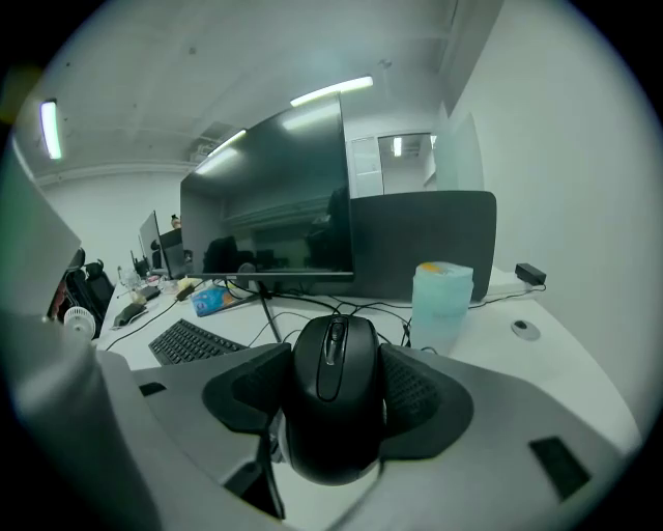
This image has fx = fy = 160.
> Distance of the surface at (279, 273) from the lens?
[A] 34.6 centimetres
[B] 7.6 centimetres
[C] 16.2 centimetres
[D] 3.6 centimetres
A
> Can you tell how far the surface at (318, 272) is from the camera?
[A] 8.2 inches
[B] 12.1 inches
B
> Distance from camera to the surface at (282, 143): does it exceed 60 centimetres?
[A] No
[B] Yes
A
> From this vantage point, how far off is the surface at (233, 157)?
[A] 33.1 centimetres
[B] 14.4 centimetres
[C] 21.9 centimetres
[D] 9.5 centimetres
A
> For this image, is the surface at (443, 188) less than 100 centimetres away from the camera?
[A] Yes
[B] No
B
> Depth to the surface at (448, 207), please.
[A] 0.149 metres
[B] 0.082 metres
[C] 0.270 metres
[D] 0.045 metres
C
